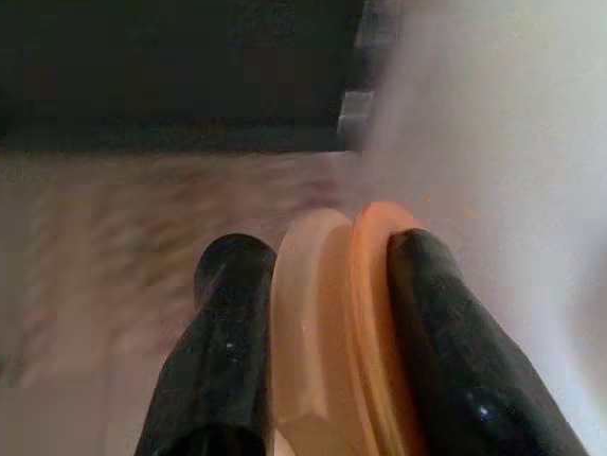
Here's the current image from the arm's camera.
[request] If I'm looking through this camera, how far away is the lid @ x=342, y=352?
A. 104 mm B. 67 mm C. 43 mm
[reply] B. 67 mm
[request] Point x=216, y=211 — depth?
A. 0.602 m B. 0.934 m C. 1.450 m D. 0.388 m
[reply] B. 0.934 m
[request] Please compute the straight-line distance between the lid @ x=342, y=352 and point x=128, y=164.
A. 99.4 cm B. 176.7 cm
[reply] A. 99.4 cm
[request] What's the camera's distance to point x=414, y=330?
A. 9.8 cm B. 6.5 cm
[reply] B. 6.5 cm
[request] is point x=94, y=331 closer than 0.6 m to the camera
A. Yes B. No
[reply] B. No
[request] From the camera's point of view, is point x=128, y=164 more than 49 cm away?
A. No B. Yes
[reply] B. Yes
